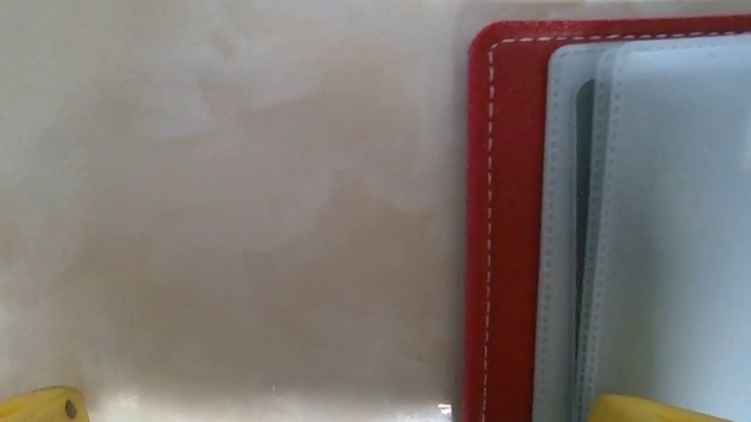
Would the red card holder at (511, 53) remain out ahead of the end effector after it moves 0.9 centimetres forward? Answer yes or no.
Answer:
Yes
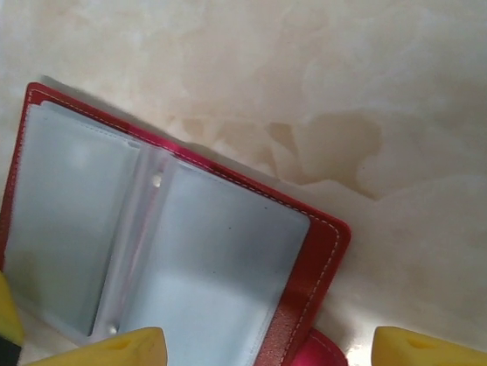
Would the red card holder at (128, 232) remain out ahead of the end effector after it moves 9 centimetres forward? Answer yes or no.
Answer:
No
